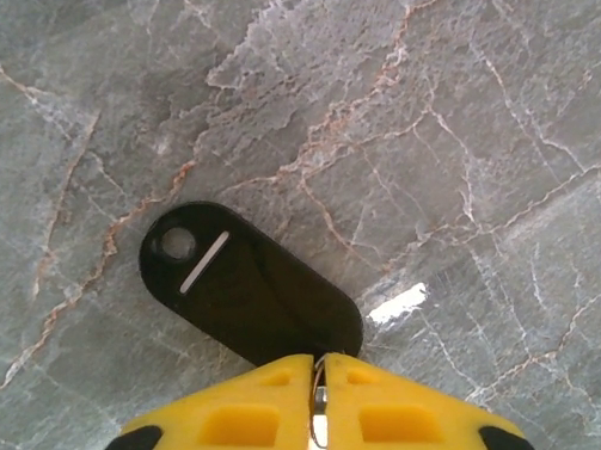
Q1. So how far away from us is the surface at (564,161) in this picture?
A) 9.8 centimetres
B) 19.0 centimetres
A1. A

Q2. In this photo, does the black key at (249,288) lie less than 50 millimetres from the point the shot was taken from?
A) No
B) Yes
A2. A

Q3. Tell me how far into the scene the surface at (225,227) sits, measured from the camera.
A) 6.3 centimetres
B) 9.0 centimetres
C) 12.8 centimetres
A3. B

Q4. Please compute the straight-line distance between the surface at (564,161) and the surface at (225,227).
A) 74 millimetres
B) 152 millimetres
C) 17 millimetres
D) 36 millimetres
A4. A

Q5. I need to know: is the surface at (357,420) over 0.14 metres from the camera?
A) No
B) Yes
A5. A

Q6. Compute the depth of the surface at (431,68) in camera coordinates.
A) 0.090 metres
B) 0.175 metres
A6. A

